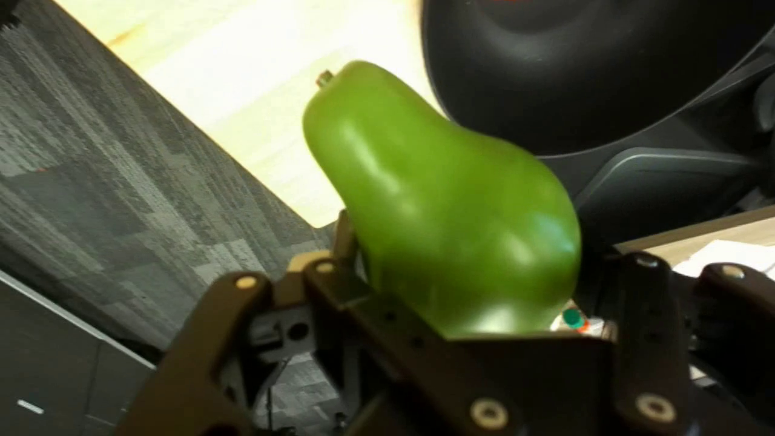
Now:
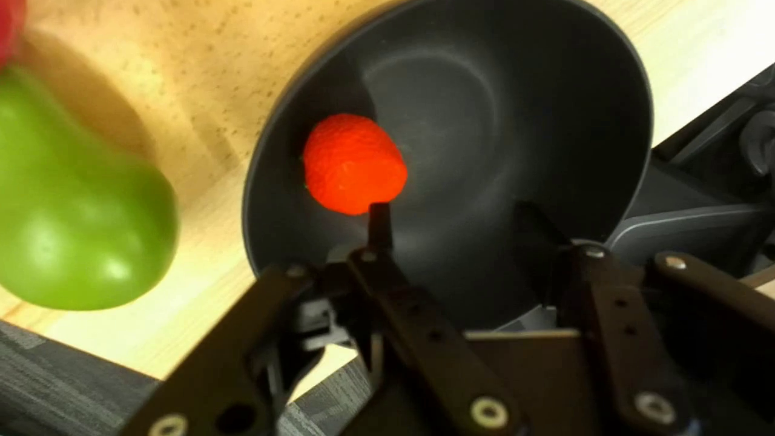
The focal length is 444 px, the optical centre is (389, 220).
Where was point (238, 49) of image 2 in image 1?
out of view
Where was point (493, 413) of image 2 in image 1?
on the gripper
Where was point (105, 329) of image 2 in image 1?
[201, 86]
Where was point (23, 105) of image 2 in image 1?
out of view
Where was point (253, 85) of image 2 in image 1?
out of view
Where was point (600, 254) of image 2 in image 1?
on the gripper
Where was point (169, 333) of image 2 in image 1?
[259, 108]
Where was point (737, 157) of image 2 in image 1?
[745, 111]
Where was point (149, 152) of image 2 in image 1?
out of view
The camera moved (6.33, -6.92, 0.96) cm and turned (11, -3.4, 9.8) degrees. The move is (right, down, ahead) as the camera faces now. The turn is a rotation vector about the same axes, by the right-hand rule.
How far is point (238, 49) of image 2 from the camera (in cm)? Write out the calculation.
In image 1: out of view, so can't triangulate
Estimated depth ~ 18.3 cm
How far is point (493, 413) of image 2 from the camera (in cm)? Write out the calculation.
In image 1: it moves with the camera, so can't triangulate
Estimated depth ~ 6.9 cm
